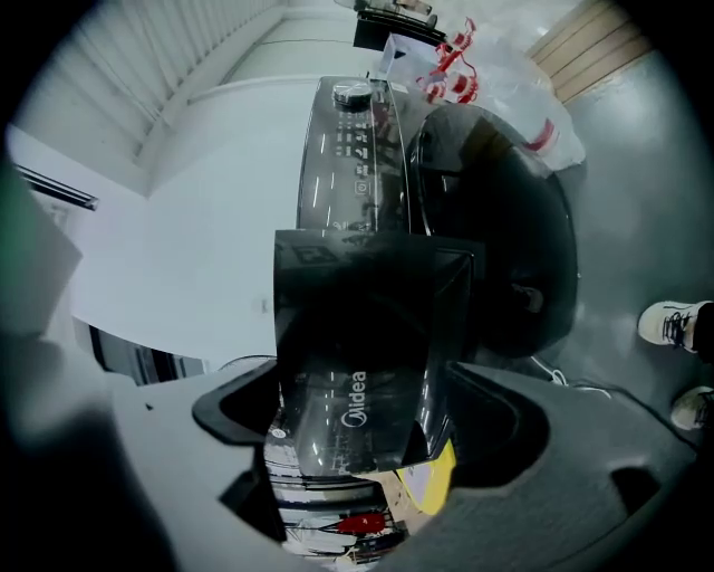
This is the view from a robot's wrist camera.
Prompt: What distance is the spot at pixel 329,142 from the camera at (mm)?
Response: The image puts the spot at pixel 329,142 at a depth of 181 millimeters.

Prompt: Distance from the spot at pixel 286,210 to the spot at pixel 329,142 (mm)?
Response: Between the spot at pixel 329,142 and the spot at pixel 286,210, the distance is 880 millimeters.

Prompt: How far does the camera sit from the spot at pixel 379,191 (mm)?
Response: The spot at pixel 379,191 appears at a camera distance of 176 millimeters.

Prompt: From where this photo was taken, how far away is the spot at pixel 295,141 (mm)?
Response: The depth of the spot at pixel 295,141 is 922 millimeters.

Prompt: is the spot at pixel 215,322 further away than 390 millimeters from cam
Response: yes

